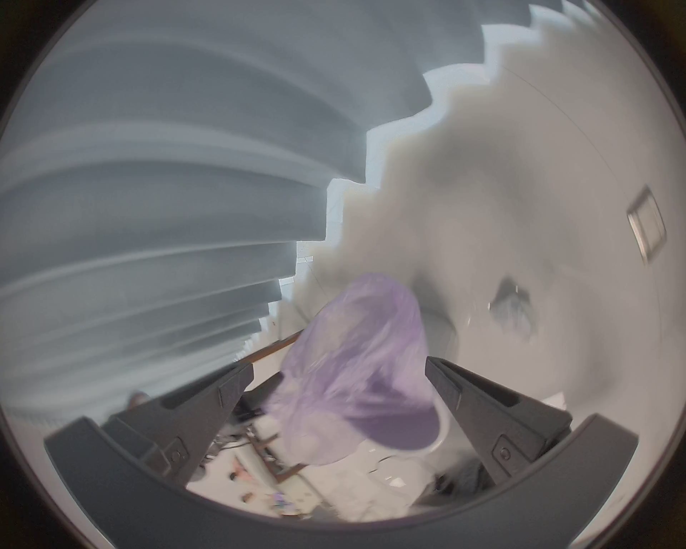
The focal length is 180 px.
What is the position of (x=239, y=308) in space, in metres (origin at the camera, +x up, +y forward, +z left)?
(-0.117, 0.631, 0.379)

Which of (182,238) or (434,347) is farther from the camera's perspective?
(434,347)

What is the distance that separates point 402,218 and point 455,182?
0.14 meters

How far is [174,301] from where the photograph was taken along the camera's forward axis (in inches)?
14.23

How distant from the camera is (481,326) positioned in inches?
13.13

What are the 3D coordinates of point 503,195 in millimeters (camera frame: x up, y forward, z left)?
(154, 264, -309)

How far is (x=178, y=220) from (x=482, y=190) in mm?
561

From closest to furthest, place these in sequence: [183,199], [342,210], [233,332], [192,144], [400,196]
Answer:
[192,144]
[183,199]
[400,196]
[342,210]
[233,332]

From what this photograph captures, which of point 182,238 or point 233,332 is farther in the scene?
point 233,332

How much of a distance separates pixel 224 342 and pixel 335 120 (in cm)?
104.7

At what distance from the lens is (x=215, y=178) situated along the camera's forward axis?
0.891 ft

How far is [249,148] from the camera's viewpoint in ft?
0.67

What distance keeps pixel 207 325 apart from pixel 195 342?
184mm

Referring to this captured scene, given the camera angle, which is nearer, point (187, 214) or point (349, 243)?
point (187, 214)

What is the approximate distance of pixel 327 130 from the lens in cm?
27.9

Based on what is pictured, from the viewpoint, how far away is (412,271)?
1.380ft

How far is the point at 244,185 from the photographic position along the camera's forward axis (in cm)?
31.9

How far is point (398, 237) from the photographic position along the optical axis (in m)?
0.43

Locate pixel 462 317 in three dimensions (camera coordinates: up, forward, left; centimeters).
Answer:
(-9.1, 35.9, -26.9)

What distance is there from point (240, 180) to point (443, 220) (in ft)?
1.38

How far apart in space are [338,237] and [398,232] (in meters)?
0.19

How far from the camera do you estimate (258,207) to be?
35.6cm

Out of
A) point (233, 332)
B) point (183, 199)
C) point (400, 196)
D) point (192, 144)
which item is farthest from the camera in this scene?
point (233, 332)
